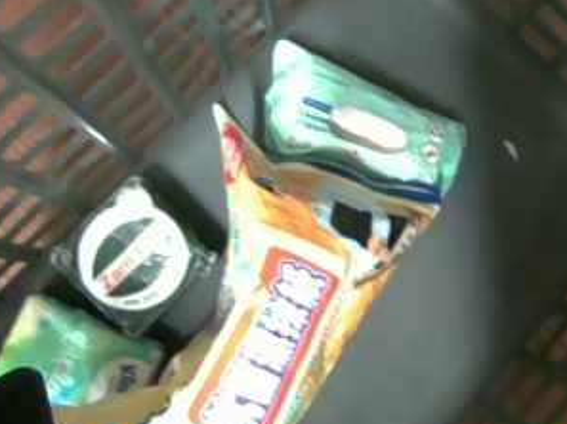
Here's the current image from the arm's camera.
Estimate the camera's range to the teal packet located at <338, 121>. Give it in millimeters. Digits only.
337
